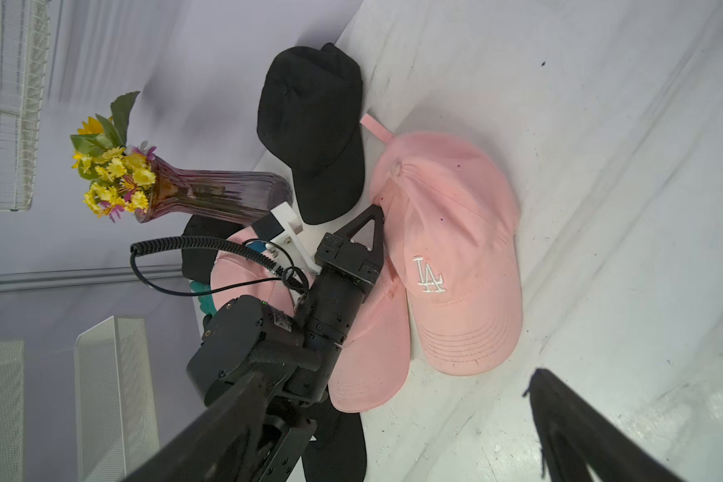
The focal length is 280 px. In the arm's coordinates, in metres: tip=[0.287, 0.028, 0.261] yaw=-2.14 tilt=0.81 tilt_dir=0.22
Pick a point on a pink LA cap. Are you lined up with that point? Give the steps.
Pink LA cap: at (439, 188)
Where the gripper would land if lowered straight down: (537, 296)
Offset right in the picture ≈ -0.073 m
Offset up in the picture ≈ 0.102 m
Picture right, in the arm's axes = (cos(yaw), sin(yaw)) = (cos(-2.14), sin(-2.14)) = (-0.539, -0.842)
Picture up, in the arm's axes = (-sin(yaw), cos(yaw)) = (0.842, -0.539)
Move = offset right × picture right + offset up × picture up = -0.073 × (-0.539, -0.842) + 0.102 × (0.842, -0.539) = (0.125, 0.006) m
Goal = tip + move = (0.287, 0.028) + (0.125, 0.006) = (0.412, 0.034) m
Length of the move = √(0.125² + 0.006²) = 0.125 m
Lined up (within 0.02 m)? 0.125 ≥ 0.02, so no
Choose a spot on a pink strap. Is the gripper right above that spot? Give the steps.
Pink strap: at (375, 127)
Where the gripper would land if lowered straight down: (537, 296)
Offset right in the picture ≈ -0.219 m
Offset up in the picture ≈ 0.220 m
Picture right, in the arm's axes = (cos(yaw), sin(yaw)) = (cos(-2.14), sin(-2.14)) = (-0.539, -0.842)
Picture up, in the arm's axes = (-sin(yaw), cos(yaw)) = (0.842, -0.539)
Move = offset right × picture right + offset up × picture up = -0.219 × (-0.539, -0.842) + 0.220 × (0.842, -0.539) = (0.303, 0.066) m
Goal = tip + move = (0.287, 0.028) + (0.303, 0.066) = (0.590, 0.094) m
Length of the move = √(0.303² + 0.066²) = 0.310 m
Lined up (within 0.02 m)? 0.310 ≥ 0.02, so no
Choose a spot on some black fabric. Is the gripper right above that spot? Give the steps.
Black fabric: at (312, 96)
Where the gripper would land if lowered straight down: (537, 296)
Offset right in the picture ≈ -0.270 m
Offset up in the picture ≈ 0.248 m
Picture right, in the arm's axes = (cos(yaw), sin(yaw)) = (cos(-2.14), sin(-2.14)) = (-0.539, -0.842)
Picture up, in the arm's axes = (-sin(yaw), cos(yaw)) = (0.842, -0.539)
Move = offset right × picture right + offset up × picture up = -0.270 × (-0.539, -0.842) + 0.248 × (0.842, -0.539) = (0.354, 0.094) m
Goal = tip + move = (0.287, 0.028) + (0.354, 0.094) = (0.641, 0.122) m
Length of the move = √(0.354² + 0.094²) = 0.366 m
Lined up (within 0.02 m)? 0.366 ≥ 0.02, so no
